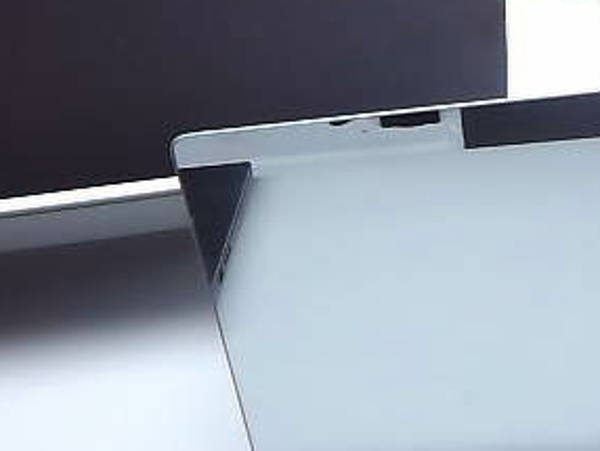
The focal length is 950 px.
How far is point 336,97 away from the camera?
55.8cm

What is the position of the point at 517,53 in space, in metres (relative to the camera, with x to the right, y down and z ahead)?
(0.162, -0.128, 0.693)

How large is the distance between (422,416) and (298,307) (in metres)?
0.073

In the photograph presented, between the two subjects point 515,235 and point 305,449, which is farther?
point 305,449

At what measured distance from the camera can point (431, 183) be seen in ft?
1.007

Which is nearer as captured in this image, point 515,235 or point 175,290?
point 515,235

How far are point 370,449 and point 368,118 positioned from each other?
0.489ft

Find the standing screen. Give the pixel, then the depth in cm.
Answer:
(504,307), 33.6 cm

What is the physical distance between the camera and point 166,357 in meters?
0.546

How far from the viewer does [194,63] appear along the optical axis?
0.547 meters

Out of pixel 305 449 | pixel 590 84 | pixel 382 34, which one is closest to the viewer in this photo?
pixel 305 449

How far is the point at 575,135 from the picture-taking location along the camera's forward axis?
295 mm

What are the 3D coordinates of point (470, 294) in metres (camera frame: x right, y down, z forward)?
(0.060, 0.024, 0.333)

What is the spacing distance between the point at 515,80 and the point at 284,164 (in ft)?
1.343

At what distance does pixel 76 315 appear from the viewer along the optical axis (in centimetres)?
58.2

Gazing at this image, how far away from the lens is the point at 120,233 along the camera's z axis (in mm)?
625

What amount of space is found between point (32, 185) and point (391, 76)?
0.236 m

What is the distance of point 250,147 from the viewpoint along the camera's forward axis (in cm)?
30.0
